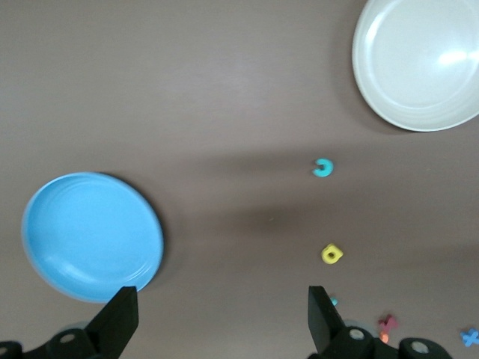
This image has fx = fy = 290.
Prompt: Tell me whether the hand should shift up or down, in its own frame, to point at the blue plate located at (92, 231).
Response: down

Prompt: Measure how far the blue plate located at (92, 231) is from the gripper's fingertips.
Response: 340 mm

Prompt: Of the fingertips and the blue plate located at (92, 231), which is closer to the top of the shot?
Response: the blue plate located at (92, 231)

